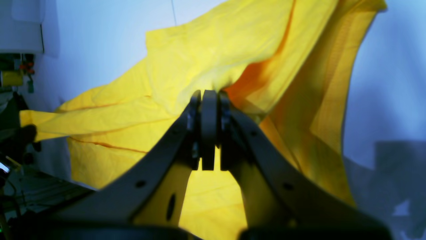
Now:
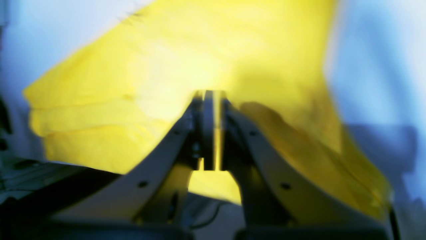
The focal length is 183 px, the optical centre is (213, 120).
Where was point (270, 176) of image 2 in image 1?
on the gripper
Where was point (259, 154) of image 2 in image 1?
on the gripper
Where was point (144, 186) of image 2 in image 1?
on the gripper
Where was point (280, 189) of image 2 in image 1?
on the gripper
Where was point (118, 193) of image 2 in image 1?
on the gripper
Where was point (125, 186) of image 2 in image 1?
on the gripper
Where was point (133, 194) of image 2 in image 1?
on the gripper
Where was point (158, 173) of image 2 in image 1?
on the gripper
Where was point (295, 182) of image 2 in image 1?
on the gripper
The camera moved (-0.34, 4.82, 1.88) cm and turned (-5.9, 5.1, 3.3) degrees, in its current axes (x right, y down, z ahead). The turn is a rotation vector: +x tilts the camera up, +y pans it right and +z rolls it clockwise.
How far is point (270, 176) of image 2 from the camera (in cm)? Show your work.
Match in image 1: it moves with the camera, so can't triangulate
Estimated depth ≈ 6.2 cm
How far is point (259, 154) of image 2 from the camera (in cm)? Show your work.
Match in image 1: it moves with the camera, so can't triangulate
Estimated depth ≈ 7.2 cm
